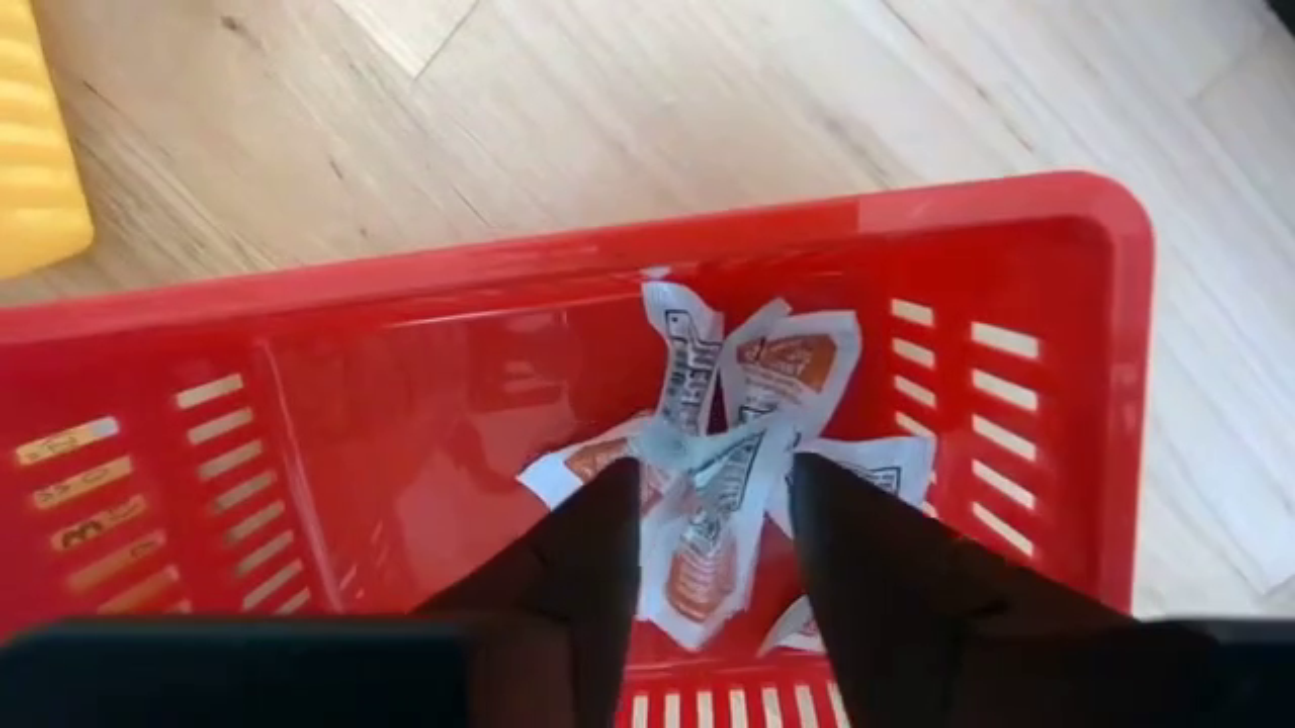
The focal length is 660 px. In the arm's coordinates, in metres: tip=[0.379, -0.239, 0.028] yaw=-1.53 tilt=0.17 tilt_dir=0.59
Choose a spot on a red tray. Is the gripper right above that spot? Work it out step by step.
Red tray: pixel (304, 403)
Spot straight below the gripper: (712, 452)
Offset right in the image: about -0.085 m
Offset up in the image: about 0.004 m
Image right, in the arm's axes = (cos(yaw), sin(yaw)) = (cos(-1.53), sin(-1.53)) = (0.041, -0.999)
Image up, in the arm's axes = (-sin(yaw), cos(yaw)) = (0.999, 0.041)
Move = offset right * image right + offset up * image up = -0.085 * (0.041, -0.999) + 0.004 * (0.999, 0.041) = (0.001, 0.085) m
Target = tip + move = (0.379, -0.239) + (0.001, 0.085) = (0.380, -0.154) m
Length of the move = sqrt(0.001^2 + 0.085^2) = 0.085 m
Lined up (within 0.02 m)? 0.085 >= 0.02, so no
